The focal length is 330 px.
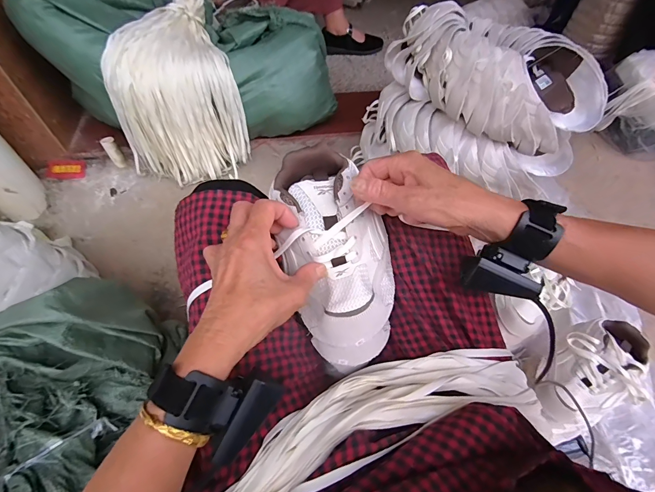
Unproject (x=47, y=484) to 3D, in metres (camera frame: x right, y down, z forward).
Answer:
(-0.363, 0.310, 0.455)

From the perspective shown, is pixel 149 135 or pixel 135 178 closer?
pixel 149 135

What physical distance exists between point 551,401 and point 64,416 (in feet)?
2.485

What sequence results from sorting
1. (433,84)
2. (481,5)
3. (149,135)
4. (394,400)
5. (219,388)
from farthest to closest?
1. (481,5)
2. (149,135)
3. (433,84)
4. (394,400)
5. (219,388)

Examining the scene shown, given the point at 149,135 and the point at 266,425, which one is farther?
the point at 149,135

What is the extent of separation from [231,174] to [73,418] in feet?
2.034

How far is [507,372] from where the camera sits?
340 mm

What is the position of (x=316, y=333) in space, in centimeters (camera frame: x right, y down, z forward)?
(-1.0, 9.0, 34.6)

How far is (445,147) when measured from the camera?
2.328ft

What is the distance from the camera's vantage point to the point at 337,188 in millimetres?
351

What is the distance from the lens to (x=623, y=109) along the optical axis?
37.83 inches

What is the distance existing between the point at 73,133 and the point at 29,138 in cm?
9.6

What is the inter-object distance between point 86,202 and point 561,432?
1174mm

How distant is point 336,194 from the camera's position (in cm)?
35.0

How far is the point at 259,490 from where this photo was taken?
0.916ft

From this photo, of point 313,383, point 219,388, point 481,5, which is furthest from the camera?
point 481,5

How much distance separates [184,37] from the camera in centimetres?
78.1

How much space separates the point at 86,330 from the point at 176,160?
476mm

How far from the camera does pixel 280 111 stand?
856 millimetres

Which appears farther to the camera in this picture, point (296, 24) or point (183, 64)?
point (296, 24)

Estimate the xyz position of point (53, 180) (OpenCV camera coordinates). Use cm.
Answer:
(-70.8, -16.9, 91.1)

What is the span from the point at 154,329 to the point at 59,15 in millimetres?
651

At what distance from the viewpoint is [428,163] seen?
0.978 ft
